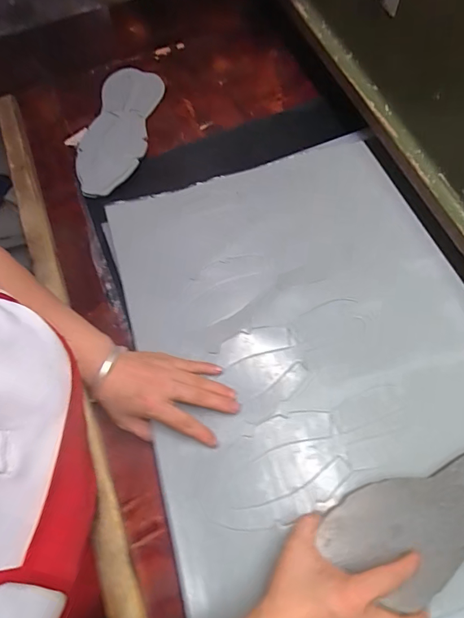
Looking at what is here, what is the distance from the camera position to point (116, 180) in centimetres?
63.1

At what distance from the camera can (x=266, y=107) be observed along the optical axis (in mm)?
712

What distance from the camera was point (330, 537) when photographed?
400mm

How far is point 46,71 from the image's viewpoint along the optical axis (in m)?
0.76

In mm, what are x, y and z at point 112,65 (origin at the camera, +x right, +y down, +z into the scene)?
(-212, -431, 751)

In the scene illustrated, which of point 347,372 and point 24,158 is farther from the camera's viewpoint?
point 24,158

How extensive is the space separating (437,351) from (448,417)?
0.08m

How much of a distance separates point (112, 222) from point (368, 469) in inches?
17.70

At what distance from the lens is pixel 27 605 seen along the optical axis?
0.809 feet

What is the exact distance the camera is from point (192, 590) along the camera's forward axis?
408mm

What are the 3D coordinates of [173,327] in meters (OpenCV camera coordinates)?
(-0.073, 0.023, 0.524)

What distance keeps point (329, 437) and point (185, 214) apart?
347 mm

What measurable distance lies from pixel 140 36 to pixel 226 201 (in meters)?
0.46

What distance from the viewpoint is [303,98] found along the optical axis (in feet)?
2.27

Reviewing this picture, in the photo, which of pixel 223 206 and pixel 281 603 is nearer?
pixel 281 603

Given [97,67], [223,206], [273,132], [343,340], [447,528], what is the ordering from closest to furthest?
[447,528], [343,340], [223,206], [273,132], [97,67]

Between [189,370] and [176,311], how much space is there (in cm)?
8.6

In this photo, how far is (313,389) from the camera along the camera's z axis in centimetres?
48.2

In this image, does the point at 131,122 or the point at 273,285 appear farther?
the point at 131,122

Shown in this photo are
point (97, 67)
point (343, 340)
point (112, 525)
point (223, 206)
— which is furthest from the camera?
point (97, 67)

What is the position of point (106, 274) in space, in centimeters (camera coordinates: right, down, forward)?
(-17.1, -4.7, 58.1)

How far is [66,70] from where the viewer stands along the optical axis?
760 mm

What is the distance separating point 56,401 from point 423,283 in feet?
1.44
